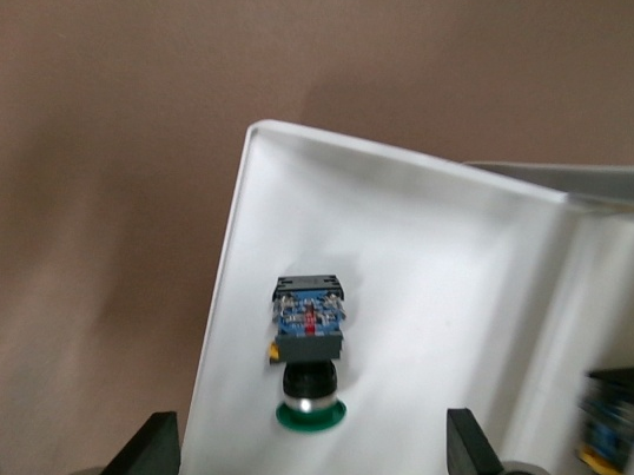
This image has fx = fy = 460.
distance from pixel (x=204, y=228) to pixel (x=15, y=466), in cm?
22.8
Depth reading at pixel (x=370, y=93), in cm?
31.1
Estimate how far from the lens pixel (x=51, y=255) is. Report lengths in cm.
31.4
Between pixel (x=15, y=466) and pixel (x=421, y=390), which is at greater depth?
pixel (x=15, y=466)
